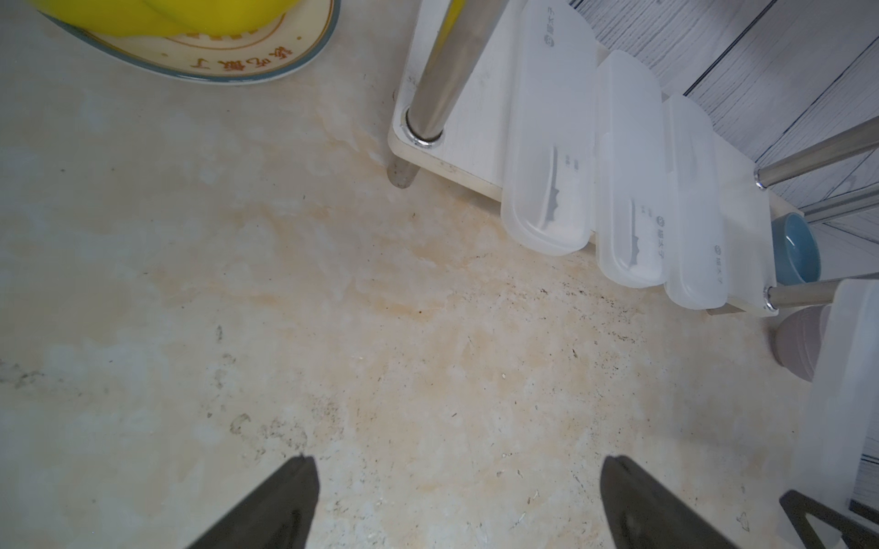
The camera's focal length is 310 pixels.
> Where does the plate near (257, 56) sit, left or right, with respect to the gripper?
Pretty sure it's left.
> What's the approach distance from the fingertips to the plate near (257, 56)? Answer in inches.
Estimated 8.3 in.
